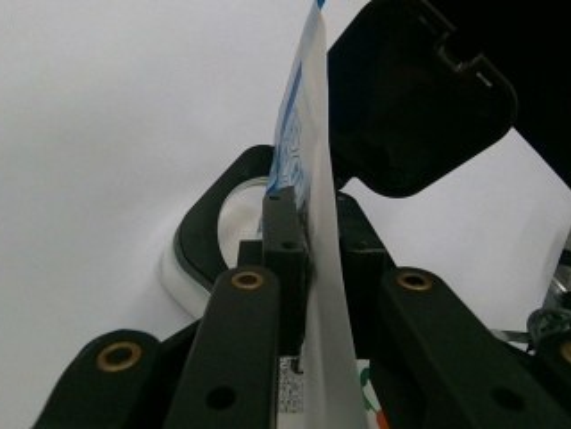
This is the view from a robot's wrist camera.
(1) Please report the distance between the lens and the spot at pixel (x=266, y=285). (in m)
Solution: about 0.074 meters
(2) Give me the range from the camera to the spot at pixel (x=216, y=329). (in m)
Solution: about 0.062 meters
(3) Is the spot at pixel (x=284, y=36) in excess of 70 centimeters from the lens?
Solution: no
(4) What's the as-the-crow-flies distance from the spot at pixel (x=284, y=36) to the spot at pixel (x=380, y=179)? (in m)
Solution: about 0.200 meters
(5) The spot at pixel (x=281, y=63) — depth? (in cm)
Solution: about 31.7 centimeters
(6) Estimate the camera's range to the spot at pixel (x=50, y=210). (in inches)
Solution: about 8.3 inches
